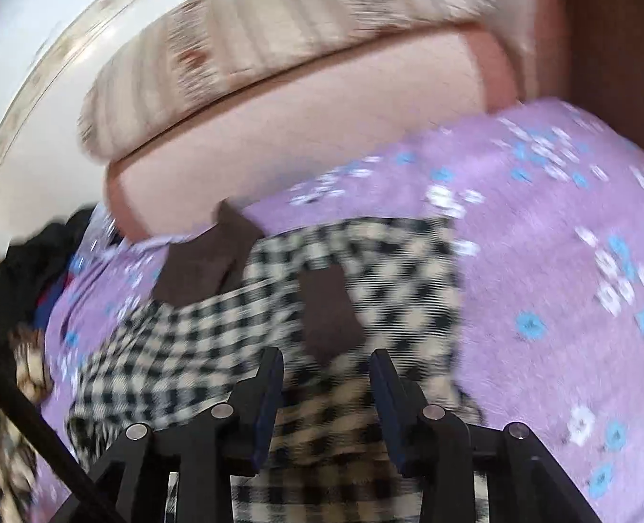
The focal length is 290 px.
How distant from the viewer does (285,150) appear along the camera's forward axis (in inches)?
17.12

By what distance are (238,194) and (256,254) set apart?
0.212 m

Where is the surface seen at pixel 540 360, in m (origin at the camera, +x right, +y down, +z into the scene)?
(0.146, 0.063, 0.147)

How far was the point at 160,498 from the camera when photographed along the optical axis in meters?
0.050

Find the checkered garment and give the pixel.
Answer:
[329, 304]

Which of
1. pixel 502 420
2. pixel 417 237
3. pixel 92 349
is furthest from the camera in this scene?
pixel 92 349

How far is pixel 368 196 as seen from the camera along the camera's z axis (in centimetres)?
33.1

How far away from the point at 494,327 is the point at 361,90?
1.233ft

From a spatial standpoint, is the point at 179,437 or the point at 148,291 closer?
the point at 179,437

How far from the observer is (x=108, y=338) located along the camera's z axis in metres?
0.332

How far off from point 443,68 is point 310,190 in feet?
0.975

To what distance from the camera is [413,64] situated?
1.192 feet

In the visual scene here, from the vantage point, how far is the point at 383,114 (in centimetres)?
40.7

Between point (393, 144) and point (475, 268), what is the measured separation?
0.864ft

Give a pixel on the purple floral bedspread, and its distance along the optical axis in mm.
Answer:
[567, 285], 168 mm

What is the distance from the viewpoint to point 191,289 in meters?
0.313

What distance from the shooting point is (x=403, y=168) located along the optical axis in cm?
34.4

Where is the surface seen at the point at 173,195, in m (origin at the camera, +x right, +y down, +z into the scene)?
(-0.263, -0.120, 0.466)

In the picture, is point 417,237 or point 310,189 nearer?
point 417,237
